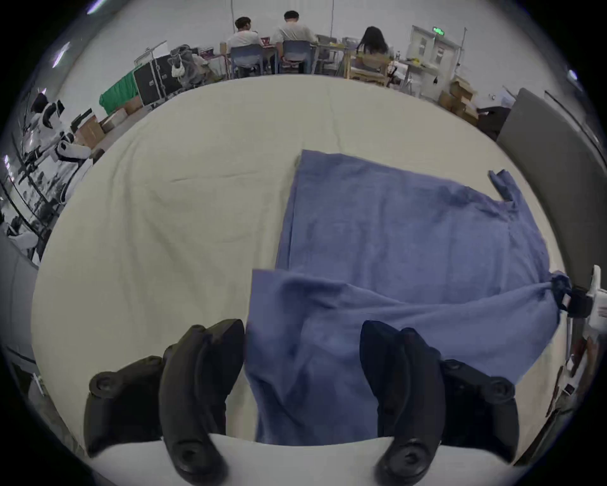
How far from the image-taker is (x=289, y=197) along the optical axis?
7.79 inches

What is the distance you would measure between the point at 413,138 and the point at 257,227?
38.2cm

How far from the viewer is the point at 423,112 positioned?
17.83 inches

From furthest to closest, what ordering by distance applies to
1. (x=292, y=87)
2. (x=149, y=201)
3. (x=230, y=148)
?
(x=292, y=87)
(x=230, y=148)
(x=149, y=201)

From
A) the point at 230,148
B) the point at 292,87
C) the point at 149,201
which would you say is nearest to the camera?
the point at 149,201

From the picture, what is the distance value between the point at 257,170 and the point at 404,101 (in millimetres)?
739

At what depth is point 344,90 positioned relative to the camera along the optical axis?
0.475 metres

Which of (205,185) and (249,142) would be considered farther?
(249,142)

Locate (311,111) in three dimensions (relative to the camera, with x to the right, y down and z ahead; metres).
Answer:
(0.017, -0.296, 0.331)

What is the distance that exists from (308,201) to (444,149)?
1.277 ft

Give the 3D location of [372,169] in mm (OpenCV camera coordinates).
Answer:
(98, -105, 230)

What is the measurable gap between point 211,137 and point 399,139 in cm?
36.5

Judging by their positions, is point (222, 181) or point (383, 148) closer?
point (222, 181)

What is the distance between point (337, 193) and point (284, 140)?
0.134 metres

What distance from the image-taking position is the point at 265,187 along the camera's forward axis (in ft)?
0.663

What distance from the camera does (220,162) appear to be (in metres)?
0.228

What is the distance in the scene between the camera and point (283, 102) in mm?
361

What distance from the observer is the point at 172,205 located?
0.189 metres

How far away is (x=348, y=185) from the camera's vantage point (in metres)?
0.214

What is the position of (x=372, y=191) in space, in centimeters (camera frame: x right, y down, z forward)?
(8.8, -6.6, 21.2)

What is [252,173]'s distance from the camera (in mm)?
214

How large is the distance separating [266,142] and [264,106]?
206 millimetres
